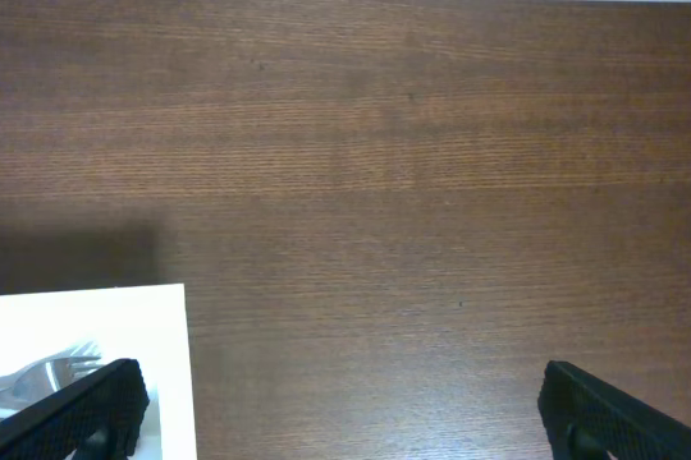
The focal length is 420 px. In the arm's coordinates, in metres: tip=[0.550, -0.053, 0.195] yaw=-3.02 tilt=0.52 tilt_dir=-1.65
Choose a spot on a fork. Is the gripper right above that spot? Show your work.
Fork: pixel (15, 390)
Going straight down, the gripper lands at: (307, 299)
Gap right in the picture ≈ -0.188 m
Gap up in the picture ≈ -0.058 m
Picture right, in the arm's axes = (cos(yaw), sin(yaw)) = (cos(-3.02), sin(-3.02)) = (-0.993, -0.121)
Picture up, in the arm's axes = (-sin(yaw), cos(yaw)) = (0.121, -0.993)
Move = gap right * picture right + gap up * picture up = -0.188 * (-0.993, -0.121) + (-0.058) * (0.121, -0.993) = (0.180, 0.080) m
Target = tip + move = (0.550, -0.053) + (0.180, 0.080) = (0.730, 0.027) m
Length of the move = sqrt(0.180^2 + 0.080^2) = 0.197 m
Lined up (within 0.02 m)? 0.197 >= 0.02, so no
